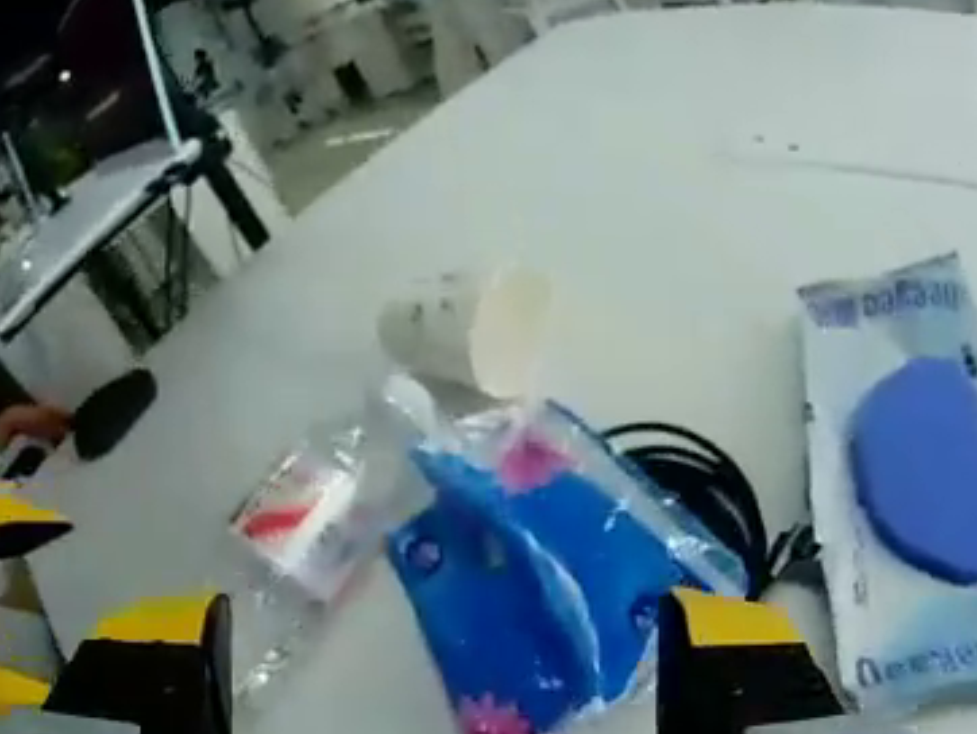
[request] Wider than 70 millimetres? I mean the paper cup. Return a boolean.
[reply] false
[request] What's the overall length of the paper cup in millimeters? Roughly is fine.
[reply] about 85 millimetres
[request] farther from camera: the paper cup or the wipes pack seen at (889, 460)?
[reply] the paper cup
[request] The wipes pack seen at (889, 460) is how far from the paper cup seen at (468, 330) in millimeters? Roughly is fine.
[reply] about 201 millimetres
